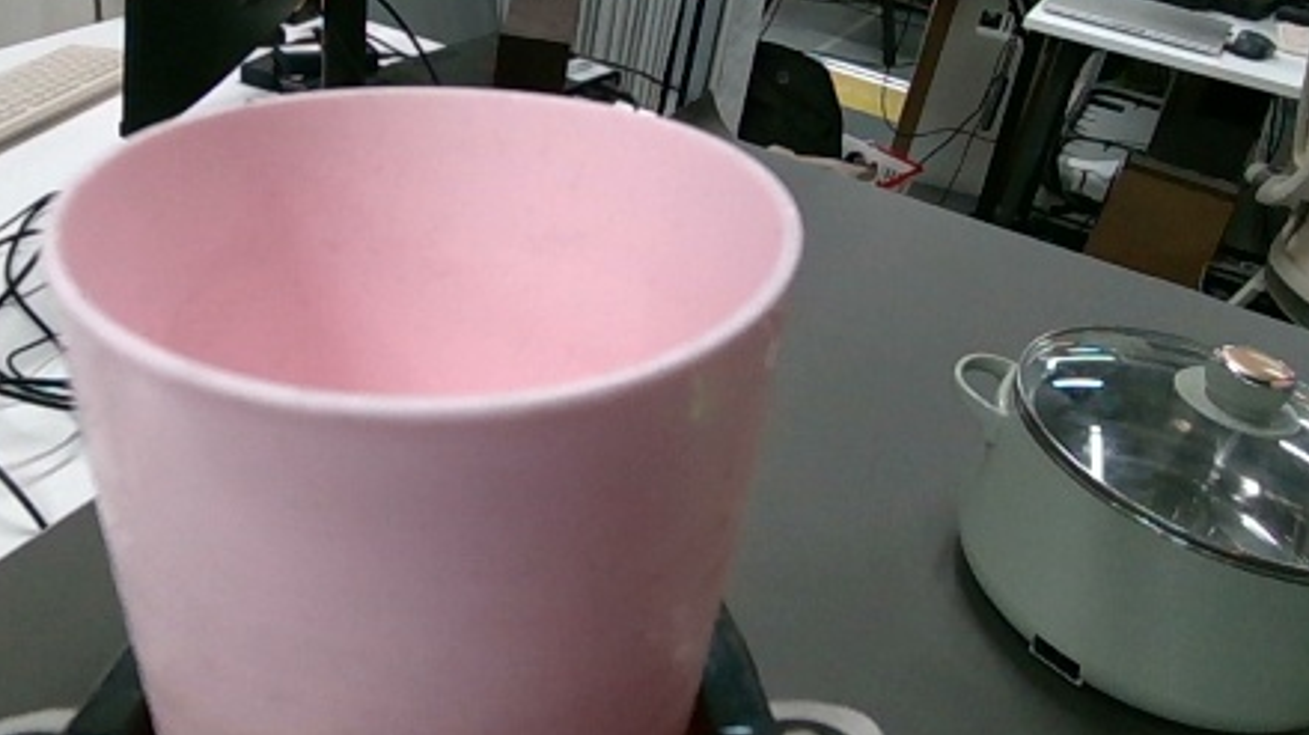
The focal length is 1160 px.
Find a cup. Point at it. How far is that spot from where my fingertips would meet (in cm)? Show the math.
Where the fingertips would meet: pixel (446, 689), depth ≈ 16.4 cm
Cup: pixel (420, 352), depth ≈ 14.6 cm
Ahead = object depth - fingertip depth = 14.6 - 16.4 = -1.8 cm
Right of the fingertips ≈ -0.2 cm
Down from the fingertips ≈ -5.0 cm
Straight-line distance = √(ahead² + right² + down²) = √((-1.8)² + (-0.2)² + (-5.0)²) = 5.3 cm
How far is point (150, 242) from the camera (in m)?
0.12
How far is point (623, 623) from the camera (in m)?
0.09
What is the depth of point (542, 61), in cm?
126.3
